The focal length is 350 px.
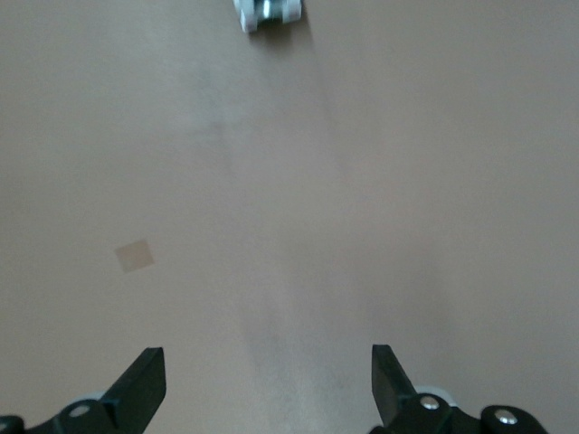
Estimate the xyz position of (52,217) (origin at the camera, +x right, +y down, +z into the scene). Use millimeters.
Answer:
(-213, -3, 308)

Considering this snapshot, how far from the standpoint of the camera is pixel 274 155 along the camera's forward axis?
30.7 centimetres

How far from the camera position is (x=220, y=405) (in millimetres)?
323

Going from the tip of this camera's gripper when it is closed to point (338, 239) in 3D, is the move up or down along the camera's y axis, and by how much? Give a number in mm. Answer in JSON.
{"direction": "up", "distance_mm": 46}

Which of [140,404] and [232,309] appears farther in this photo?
[232,309]

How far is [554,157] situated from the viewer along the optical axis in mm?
312

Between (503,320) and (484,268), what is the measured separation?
53mm

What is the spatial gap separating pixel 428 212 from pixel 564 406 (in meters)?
0.226

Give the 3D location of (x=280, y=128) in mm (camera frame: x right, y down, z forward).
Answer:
(-10, -80, 306)

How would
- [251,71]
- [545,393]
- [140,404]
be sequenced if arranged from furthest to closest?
[545,393] > [251,71] > [140,404]

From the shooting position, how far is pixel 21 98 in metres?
0.300

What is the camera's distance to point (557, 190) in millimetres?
314

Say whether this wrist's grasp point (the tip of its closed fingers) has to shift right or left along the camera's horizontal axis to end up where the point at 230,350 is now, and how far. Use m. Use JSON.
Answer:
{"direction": "left", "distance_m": 0.046}

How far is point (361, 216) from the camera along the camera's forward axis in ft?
1.027

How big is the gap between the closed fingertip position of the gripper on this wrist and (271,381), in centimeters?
18.0

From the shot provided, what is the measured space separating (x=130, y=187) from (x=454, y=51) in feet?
1.010

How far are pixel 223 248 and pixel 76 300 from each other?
0.463 ft

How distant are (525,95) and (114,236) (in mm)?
385

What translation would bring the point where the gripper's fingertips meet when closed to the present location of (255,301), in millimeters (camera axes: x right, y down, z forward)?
(-23, 11, 153)

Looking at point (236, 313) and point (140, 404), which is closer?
point (140, 404)

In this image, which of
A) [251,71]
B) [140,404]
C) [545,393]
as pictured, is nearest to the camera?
[140,404]

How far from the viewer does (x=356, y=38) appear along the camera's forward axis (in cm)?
30.1

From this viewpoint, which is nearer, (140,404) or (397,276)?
(140,404)

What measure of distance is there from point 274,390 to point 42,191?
27.4cm

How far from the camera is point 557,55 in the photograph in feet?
1.002

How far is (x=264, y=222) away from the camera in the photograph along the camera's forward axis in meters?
0.312

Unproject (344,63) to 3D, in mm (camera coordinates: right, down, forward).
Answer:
(45, -136, 303)
